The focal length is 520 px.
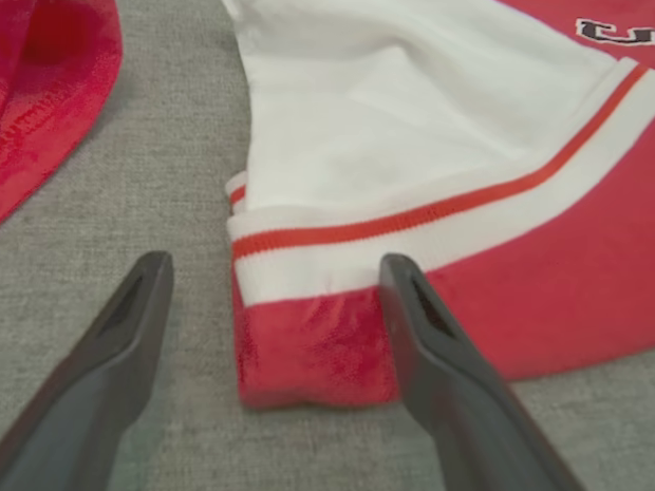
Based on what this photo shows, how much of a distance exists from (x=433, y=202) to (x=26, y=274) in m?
0.093

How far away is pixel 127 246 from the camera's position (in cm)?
11.7

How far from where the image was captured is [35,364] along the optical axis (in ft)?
0.315

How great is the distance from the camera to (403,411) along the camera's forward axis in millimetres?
108

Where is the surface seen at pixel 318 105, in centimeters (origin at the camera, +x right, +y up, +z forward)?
(-0.2, 3.7, 13.5)

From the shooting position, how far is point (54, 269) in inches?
4.30

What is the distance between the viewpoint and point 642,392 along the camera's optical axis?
124 mm

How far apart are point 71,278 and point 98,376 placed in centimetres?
4.5

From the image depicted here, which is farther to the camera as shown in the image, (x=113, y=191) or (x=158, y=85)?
(x=158, y=85)

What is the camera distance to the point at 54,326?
10.2cm

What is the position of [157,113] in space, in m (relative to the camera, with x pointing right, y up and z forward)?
(-0.050, 0.039, 0.148)

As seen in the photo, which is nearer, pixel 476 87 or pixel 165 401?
pixel 165 401

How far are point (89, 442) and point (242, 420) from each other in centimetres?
3.7

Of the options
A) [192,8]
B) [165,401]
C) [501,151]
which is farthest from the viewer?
[192,8]

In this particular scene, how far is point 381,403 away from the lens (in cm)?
10.8

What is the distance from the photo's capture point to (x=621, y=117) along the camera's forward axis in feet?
0.526

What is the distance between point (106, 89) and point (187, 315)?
0.236 ft

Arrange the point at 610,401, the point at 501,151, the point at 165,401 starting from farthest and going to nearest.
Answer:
1. the point at 501,151
2. the point at 610,401
3. the point at 165,401

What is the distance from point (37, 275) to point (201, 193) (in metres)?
0.044

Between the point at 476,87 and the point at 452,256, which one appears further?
the point at 476,87

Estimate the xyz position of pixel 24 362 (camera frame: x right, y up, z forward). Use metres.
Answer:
(-0.060, -0.024, 0.096)

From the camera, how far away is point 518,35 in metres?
0.164

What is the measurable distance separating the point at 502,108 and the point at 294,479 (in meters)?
0.113
